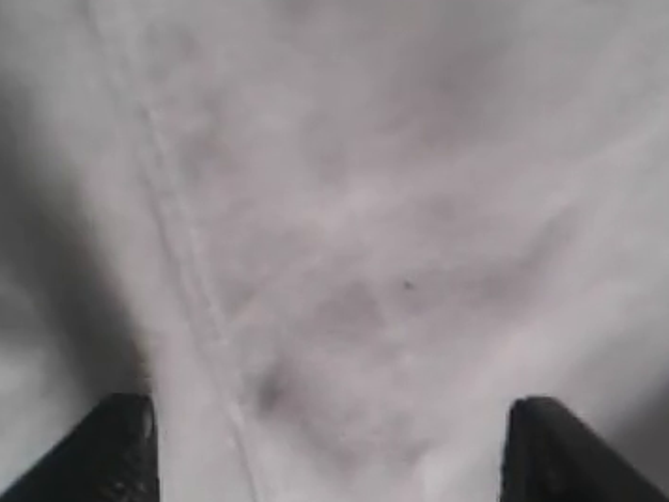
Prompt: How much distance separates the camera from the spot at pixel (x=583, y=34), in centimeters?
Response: approx. 12.5 centimeters

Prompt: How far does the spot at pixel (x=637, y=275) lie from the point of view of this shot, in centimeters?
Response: approx. 16.0 centimeters

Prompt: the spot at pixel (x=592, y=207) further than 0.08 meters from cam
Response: yes

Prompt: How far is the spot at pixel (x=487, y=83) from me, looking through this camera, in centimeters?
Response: approx. 12.3 centimeters

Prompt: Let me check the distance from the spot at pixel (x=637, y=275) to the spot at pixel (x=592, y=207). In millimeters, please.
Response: approx. 21 millimeters

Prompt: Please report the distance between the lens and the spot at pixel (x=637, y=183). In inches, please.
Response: approx. 5.8 inches

